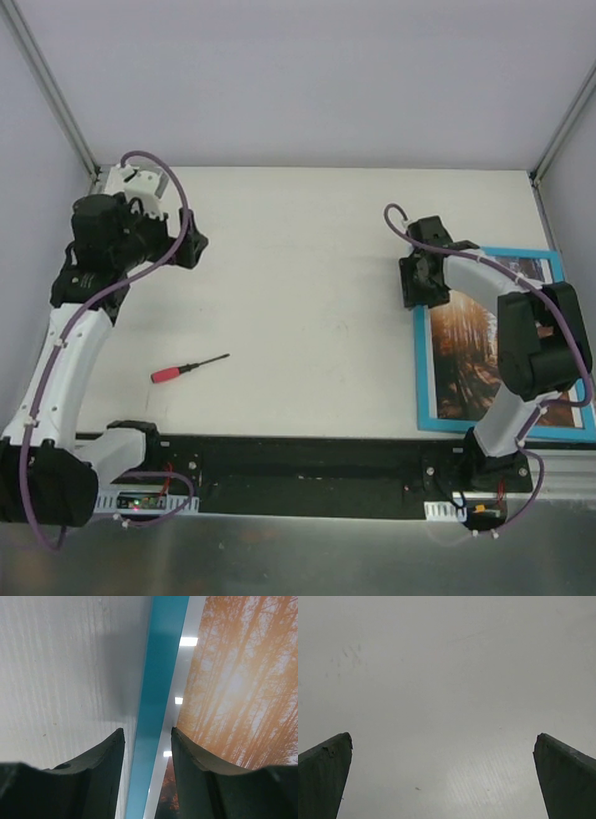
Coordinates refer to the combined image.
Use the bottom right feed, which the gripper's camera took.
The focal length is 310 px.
What depth would a depth sensor at the camera report for the surface at (329, 809) (mm)? Roughly is fine. Reply in plain English.
Answer: The camera is 122 mm from the surface at (329, 809).
distance camera the surface at (497, 703)
Report lengths in mm. Roughly is fine. Reply in plain English.
Answer: Maybe 419 mm.
What is the distance between the camera and the desk seen at (428, 631) (mm)? Roughly is fine. Reply in plain English.
Answer: 438 mm or so.
